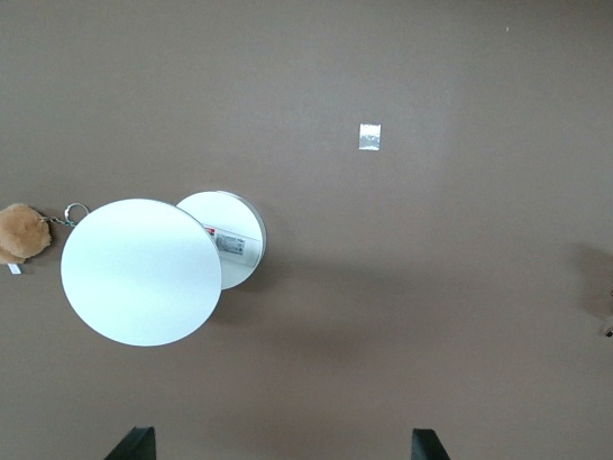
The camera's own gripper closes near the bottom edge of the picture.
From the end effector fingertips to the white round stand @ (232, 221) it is 37.2 centimeters.
